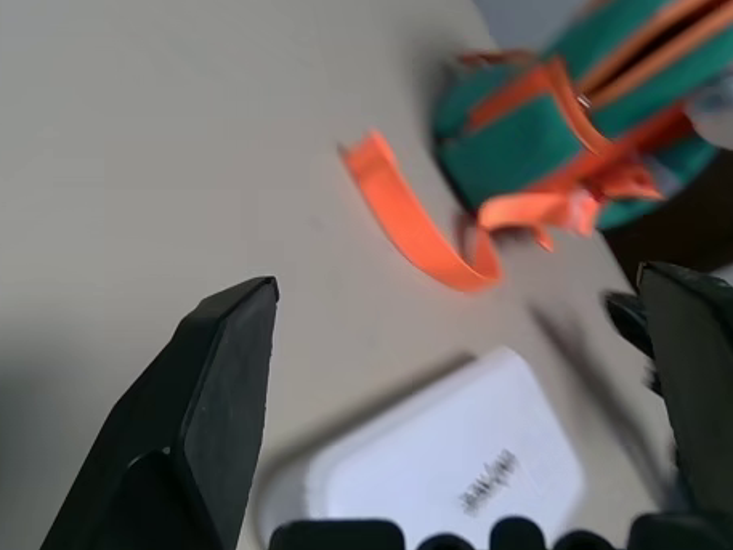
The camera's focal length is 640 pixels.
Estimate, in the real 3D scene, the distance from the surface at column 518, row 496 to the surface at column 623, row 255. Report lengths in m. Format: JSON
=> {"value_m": 2.449}
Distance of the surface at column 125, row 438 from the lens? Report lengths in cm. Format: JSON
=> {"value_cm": 8.0}
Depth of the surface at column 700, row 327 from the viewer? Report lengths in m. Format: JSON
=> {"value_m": 0.095}
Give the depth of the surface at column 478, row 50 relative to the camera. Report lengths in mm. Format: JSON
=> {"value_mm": 754}
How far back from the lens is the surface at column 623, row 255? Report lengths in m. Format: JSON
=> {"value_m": 2.535}
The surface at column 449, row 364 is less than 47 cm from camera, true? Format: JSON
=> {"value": true}
